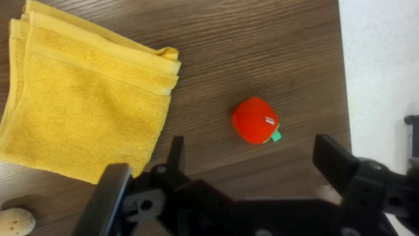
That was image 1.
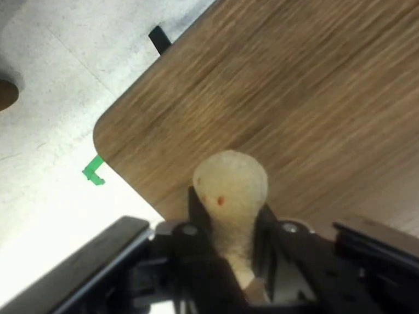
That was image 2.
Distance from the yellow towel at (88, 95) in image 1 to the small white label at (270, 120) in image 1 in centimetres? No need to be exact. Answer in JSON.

{"estimate_cm": 21}

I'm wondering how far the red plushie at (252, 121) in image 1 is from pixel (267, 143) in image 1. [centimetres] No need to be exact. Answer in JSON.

{"estimate_cm": 6}

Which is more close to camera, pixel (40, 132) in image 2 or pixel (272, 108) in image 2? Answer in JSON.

{"estimate": "pixel (272, 108) in image 2"}

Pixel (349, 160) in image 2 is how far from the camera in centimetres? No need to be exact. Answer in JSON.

{"estimate_cm": 21}

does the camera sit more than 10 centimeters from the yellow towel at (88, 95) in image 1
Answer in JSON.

{"estimate": true}

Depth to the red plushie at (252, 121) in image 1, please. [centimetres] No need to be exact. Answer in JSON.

{"estimate_cm": 28}

